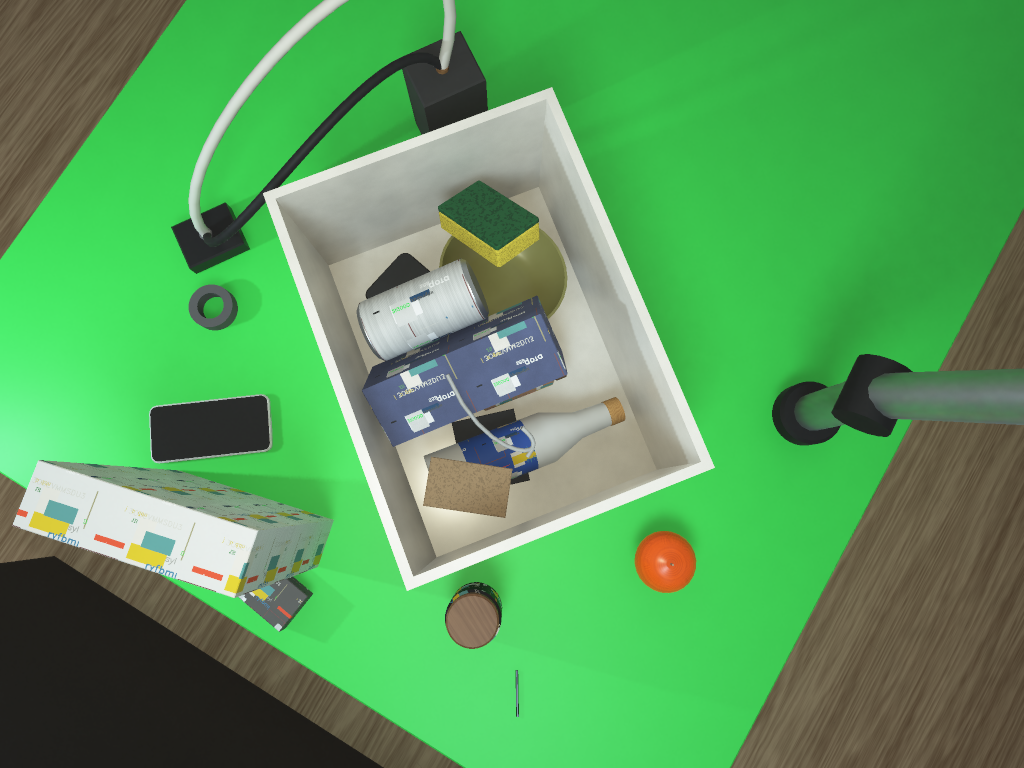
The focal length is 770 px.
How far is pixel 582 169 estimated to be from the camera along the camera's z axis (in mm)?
743

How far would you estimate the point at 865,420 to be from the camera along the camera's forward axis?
726 millimetres

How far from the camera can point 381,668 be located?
0.887 metres

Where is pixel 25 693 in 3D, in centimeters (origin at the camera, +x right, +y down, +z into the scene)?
(-65.2, 41.5, 102.9)

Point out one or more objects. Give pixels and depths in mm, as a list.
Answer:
- can (422, 310): 757 mm
- box (173, 524): 638 mm

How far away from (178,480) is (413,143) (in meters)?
0.429

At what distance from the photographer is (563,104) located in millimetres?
987

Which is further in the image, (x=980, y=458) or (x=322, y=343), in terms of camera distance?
(x=980, y=458)

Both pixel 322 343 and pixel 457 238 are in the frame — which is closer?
pixel 322 343

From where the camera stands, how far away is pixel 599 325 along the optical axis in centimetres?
92.4

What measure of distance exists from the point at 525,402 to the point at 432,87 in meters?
0.371

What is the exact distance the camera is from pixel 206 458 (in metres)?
0.920

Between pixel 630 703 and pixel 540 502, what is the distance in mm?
250

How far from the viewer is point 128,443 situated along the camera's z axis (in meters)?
0.924

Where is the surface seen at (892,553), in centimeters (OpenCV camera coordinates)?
(74.6, 33.2, 150.5)

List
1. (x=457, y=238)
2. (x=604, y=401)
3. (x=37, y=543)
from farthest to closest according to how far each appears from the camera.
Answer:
(x=37, y=543)
(x=604, y=401)
(x=457, y=238)

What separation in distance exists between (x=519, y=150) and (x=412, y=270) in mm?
202

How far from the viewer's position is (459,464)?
2.570 feet
